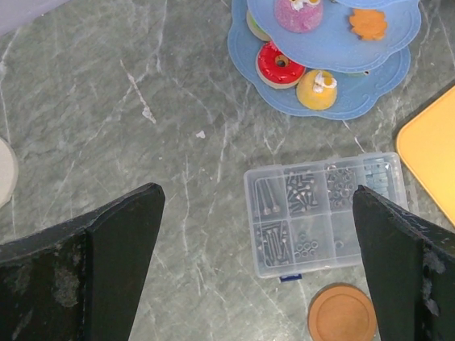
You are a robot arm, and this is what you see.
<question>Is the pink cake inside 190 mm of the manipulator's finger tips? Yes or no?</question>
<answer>No</answer>
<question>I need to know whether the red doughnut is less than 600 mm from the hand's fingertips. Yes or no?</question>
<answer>Yes</answer>
